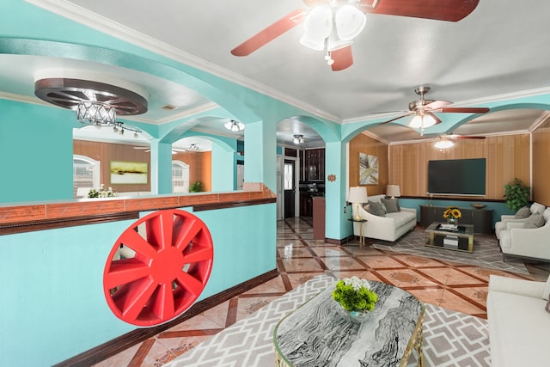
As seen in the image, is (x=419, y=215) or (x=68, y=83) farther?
(x=419, y=215)

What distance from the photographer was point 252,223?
311 cm

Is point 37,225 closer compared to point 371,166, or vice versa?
point 37,225

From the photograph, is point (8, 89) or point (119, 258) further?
point (8, 89)

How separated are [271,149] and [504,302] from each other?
2705 millimetres

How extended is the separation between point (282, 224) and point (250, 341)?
5211 mm

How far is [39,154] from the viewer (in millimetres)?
3441

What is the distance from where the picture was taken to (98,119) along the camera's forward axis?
312 centimetres

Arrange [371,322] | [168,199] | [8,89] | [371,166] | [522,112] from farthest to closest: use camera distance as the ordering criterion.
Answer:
[371,166] → [522,112] → [8,89] → [168,199] → [371,322]

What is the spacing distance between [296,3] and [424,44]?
1277 mm

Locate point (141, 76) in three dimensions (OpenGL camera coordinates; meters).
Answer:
(-1.53, 1.23, -2.81)

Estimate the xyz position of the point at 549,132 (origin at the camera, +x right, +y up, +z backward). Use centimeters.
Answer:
(476, 88, -426)

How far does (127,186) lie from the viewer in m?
7.65

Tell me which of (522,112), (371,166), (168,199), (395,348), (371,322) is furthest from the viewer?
(371,166)

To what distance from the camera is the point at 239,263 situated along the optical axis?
2936 mm

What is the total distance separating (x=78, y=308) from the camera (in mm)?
1781

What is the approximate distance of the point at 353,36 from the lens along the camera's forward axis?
121cm

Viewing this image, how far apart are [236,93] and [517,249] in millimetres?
4777

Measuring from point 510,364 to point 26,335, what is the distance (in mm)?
2855

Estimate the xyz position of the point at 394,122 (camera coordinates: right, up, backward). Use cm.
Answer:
(222, 114, -458)

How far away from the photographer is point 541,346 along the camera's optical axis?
140cm

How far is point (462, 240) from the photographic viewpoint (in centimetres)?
487

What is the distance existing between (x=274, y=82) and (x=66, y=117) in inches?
128
